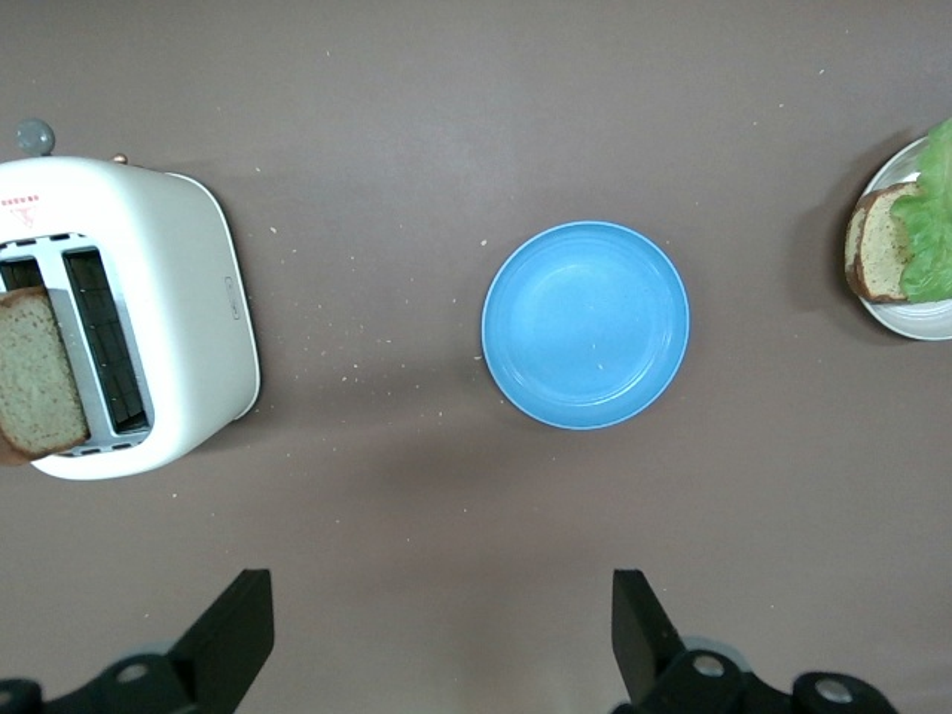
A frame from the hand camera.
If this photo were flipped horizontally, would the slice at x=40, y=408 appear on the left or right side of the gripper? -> Right.
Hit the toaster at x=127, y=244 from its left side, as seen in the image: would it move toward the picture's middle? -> Yes.
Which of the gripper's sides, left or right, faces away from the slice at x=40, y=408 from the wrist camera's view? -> Right.
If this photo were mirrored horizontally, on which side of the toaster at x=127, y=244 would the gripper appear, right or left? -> Left.
